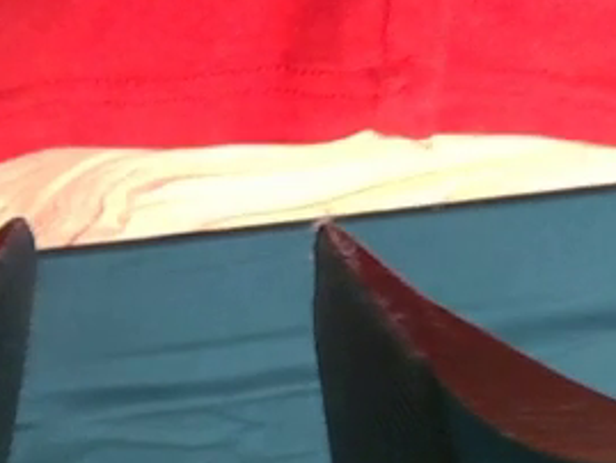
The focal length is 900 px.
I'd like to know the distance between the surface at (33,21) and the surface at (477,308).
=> 17.9 cm
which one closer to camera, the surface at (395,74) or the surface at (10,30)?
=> the surface at (10,30)
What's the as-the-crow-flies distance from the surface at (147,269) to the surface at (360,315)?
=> 14.6 cm
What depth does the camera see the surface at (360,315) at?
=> 11.4 cm
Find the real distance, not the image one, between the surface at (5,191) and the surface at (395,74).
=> 10.1 cm
